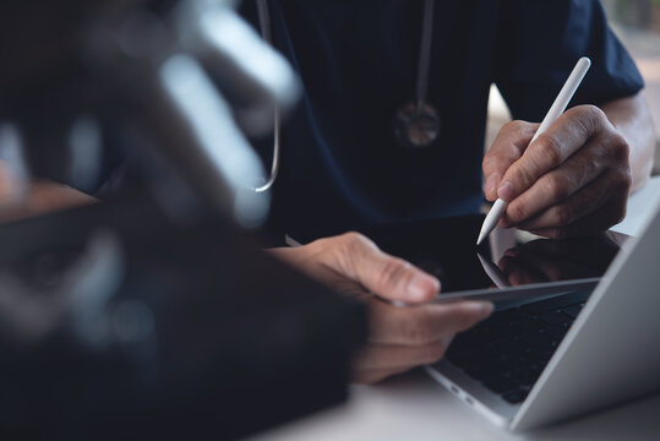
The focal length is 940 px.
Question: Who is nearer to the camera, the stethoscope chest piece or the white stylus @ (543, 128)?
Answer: Closer: the white stylus

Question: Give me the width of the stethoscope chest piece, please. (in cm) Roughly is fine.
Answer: Just about 4 cm.

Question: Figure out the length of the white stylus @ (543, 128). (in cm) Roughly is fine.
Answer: Approximately 16 cm.

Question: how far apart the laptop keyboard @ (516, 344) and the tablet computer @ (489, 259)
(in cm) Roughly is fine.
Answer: Roughly 9 cm in a straight line.

